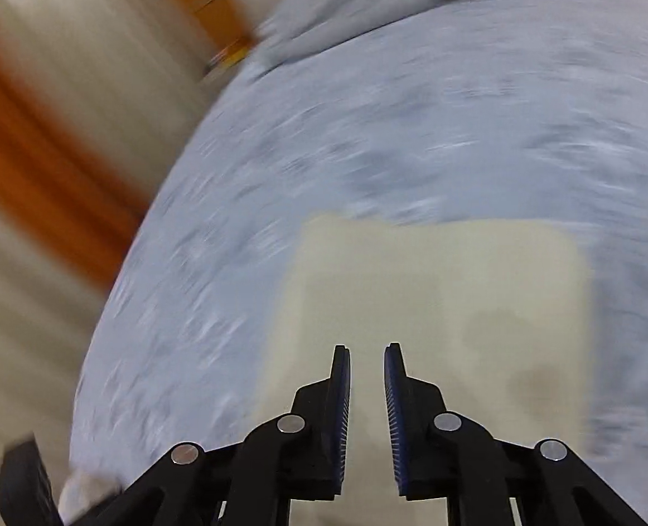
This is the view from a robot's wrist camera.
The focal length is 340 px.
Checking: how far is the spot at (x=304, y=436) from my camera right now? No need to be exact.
Looks like 3 in.
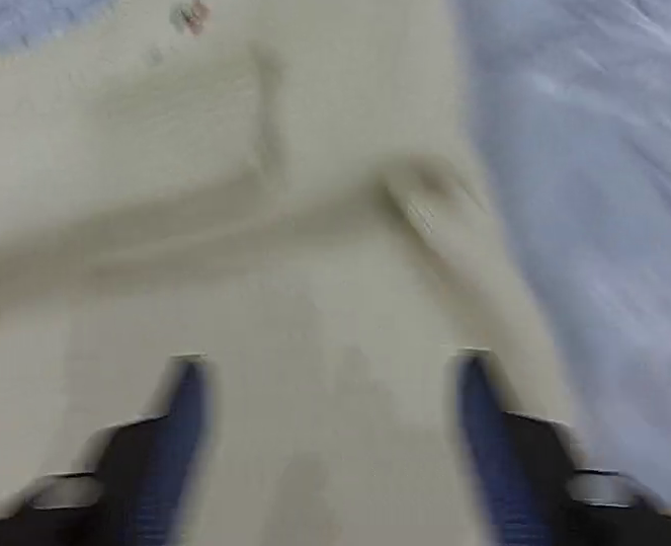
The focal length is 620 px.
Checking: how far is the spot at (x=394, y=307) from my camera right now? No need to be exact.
Looks like 9 in.
